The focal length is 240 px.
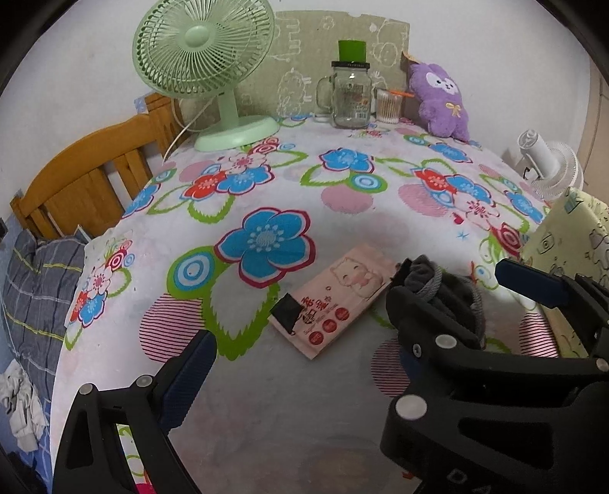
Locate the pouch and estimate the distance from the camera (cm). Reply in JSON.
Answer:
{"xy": [439, 286], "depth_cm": 11.3}

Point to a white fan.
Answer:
[550, 168]

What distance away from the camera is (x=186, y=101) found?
0.432 meters

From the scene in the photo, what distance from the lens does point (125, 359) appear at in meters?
0.121

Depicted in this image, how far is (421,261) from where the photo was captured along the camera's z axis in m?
0.125

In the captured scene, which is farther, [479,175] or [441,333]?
[479,175]

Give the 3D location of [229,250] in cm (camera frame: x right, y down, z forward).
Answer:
(-6.3, 0.3, 19.1)

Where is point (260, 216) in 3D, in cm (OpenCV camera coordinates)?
(-4.2, -2.9, 22.3)

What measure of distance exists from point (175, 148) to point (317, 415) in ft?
1.933

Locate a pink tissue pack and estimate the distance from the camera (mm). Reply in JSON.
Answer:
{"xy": [339, 298], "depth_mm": 143}

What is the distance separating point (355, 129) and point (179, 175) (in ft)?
1.063

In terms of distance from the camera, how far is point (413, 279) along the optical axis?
11.7 cm

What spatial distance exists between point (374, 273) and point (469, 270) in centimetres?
9.0

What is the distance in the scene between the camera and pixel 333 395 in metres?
0.109

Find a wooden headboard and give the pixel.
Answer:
(85, 179)

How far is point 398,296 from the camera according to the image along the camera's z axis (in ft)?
0.301

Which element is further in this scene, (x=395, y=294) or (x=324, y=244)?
(x=324, y=244)

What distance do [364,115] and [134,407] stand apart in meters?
0.484

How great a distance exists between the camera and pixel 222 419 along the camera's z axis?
3.90 inches

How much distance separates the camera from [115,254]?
0.656ft

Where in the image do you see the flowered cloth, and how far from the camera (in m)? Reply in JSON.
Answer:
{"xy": [343, 214], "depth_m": 0.217}

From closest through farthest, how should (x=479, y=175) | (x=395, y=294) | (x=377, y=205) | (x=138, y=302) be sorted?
(x=395, y=294) < (x=138, y=302) < (x=377, y=205) < (x=479, y=175)

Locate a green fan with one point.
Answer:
(204, 64)
